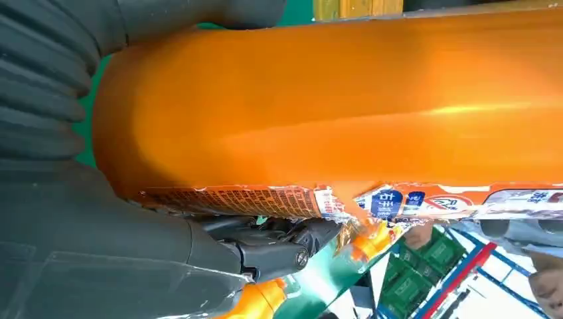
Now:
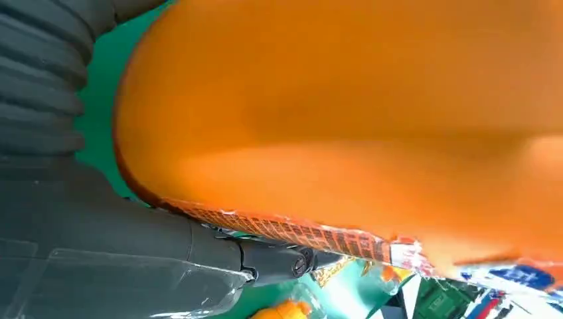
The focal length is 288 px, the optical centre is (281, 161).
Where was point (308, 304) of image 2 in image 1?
[284, 279]
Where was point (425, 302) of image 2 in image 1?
[392, 286]
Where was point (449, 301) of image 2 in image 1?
[413, 285]
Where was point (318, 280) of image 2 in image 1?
hidden
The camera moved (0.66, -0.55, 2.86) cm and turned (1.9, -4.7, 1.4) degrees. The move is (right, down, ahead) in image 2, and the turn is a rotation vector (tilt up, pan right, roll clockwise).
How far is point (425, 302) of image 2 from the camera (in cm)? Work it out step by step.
In image 1: (392, 286)
Lens distortion: small
Without the rotation = (392, 286) rotated by (-1.9, 4.7, -1.4) degrees = (425, 299)
Shift in y = 299 − 302 = -3 px, too small to triangulate
Estimated depth ≈ 248.9 cm
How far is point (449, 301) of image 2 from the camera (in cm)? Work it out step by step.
In image 1: (413, 285)
Lens distortion: small
Without the rotation = (413, 285) rotated by (-1.9, 4.7, -1.4) degrees = (448, 298)
Shift in y = 298 − 301 = -3 px, too small to triangulate
Estimated depth ≈ 242.5 cm
